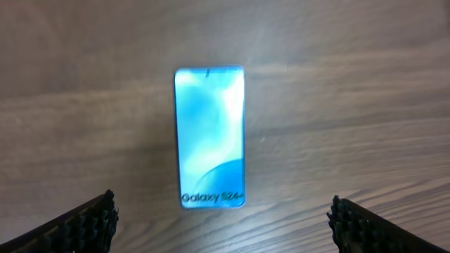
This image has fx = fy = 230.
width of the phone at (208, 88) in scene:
73 mm
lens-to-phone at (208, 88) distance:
250 mm
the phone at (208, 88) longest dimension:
158 mm
